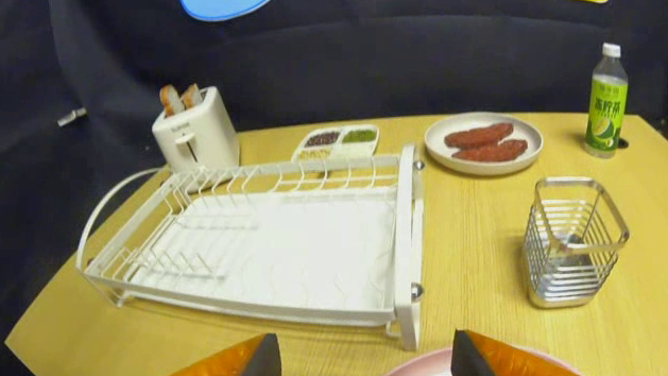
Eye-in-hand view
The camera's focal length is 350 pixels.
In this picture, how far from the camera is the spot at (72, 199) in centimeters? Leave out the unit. 83.2
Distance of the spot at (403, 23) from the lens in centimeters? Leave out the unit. 65.6
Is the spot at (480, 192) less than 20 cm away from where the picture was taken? no
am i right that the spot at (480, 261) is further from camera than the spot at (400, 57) no
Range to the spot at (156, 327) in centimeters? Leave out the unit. 35.1
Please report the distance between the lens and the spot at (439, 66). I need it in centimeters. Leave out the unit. 70.0
